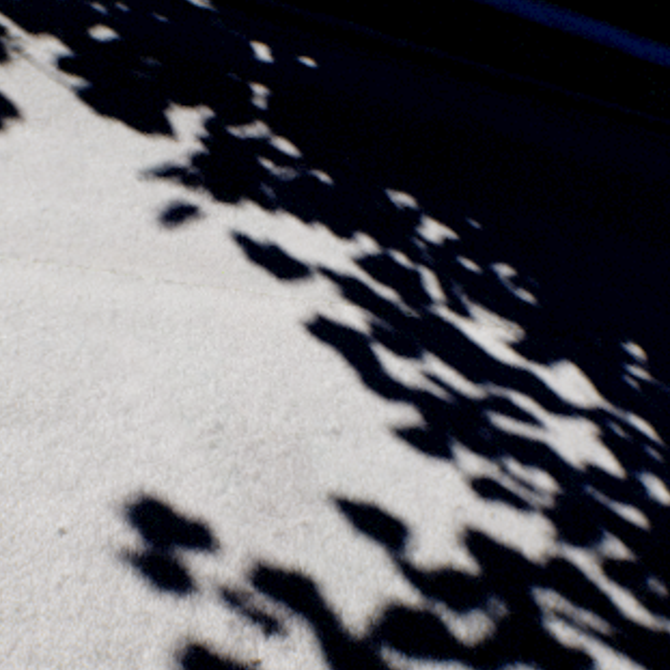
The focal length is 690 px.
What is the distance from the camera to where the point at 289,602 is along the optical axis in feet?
11.9

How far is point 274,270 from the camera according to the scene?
17.0ft

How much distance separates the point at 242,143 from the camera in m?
6.04

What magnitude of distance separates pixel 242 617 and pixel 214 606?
0.15m

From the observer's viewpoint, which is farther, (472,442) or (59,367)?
(472,442)

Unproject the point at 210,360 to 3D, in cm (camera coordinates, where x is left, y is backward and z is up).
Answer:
(82, -435, -17)

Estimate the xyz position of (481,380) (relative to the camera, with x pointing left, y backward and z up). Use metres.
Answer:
(-1.06, -5.50, -0.34)

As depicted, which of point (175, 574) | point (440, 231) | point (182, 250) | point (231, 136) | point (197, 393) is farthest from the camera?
point (440, 231)

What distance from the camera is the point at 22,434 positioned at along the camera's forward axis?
3.43 metres

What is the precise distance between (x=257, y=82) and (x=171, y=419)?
4154 mm

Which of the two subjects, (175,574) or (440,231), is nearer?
(175,574)

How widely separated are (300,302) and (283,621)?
231 centimetres

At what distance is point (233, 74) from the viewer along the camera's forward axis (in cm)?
672

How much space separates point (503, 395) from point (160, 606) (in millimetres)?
3175

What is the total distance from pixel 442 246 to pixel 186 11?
366cm

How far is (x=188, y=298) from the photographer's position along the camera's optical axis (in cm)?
459

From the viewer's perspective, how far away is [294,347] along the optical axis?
15.7 feet

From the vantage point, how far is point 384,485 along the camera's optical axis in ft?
14.5

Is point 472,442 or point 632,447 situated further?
point 632,447

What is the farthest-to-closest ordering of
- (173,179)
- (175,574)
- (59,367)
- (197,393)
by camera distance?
(173,179) > (197,393) > (59,367) > (175,574)

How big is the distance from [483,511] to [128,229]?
10.0 feet

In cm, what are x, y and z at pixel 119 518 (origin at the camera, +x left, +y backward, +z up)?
(113, -343, -95)

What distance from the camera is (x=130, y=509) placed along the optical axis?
11.4 feet
